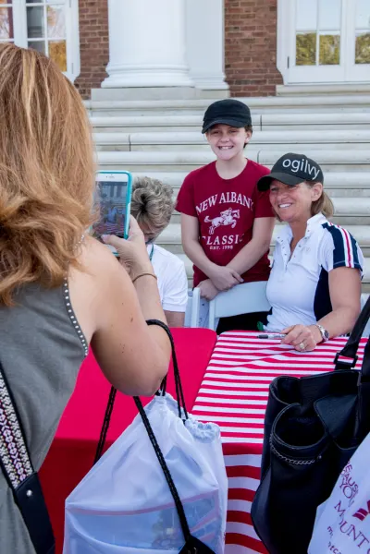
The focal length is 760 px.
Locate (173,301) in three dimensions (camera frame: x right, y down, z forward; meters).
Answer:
(-0.05, 0.11, 3.36)

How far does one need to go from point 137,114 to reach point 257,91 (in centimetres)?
225

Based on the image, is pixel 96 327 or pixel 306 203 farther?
pixel 306 203

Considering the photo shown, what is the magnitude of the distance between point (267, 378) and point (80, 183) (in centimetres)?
136

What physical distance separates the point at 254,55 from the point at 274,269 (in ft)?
23.1

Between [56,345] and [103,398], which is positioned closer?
[56,345]

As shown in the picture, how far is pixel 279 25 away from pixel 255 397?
327 inches

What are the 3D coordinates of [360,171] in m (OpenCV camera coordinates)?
(1.53, -0.93, 6.66)

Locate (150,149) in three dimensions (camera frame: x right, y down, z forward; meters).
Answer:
(-0.34, -1.24, 7.38)

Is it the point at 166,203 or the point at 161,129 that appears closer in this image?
the point at 166,203

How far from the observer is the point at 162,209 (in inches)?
125

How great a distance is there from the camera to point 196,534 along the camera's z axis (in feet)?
5.03

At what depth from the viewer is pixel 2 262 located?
1.11 meters

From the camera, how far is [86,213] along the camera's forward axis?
1.20 m

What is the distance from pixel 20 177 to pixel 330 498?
0.75 metres

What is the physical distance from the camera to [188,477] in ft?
5.08

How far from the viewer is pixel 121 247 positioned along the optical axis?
1825 millimetres

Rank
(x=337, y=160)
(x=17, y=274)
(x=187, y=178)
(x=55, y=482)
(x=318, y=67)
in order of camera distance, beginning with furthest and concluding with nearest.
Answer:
(x=318, y=67), (x=337, y=160), (x=187, y=178), (x=55, y=482), (x=17, y=274)

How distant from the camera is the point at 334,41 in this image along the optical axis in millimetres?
9758

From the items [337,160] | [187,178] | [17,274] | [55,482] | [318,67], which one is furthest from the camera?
[318,67]

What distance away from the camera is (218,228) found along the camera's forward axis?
3750 millimetres

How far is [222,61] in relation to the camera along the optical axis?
962cm

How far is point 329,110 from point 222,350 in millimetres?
6214
